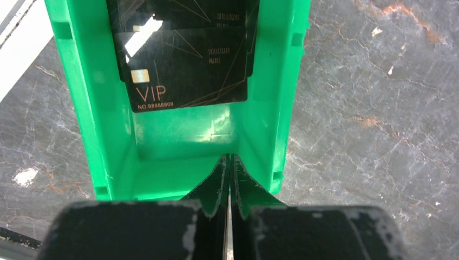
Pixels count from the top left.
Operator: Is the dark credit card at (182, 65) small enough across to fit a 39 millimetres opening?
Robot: No
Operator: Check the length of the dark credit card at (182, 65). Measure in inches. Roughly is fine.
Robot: Probably 3 inches.
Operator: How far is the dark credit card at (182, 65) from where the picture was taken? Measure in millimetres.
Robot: It's roughly 160 millimetres from the lens.
